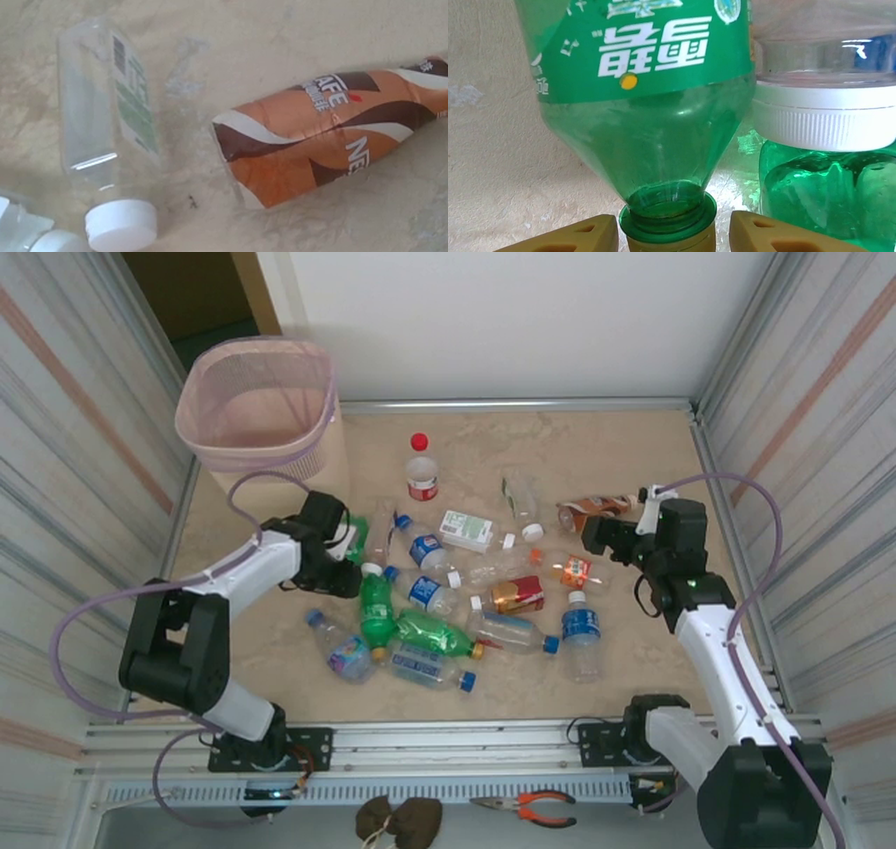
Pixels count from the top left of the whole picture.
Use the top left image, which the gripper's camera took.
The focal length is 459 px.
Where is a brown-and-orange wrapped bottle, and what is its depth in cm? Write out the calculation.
Location: (344, 129)
Endpoints: (346, 72), (378, 159)
Apparent span = √((378 − 346)² + (159 − 72)²) = 93 px
Actual span ≈ 5.0 cm
Distance = focal length × actual span / apparent span = 459 × 5.0 / 93 = 24.7 cm
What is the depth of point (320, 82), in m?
0.25
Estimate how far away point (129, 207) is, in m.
0.26
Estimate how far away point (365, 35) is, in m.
0.32
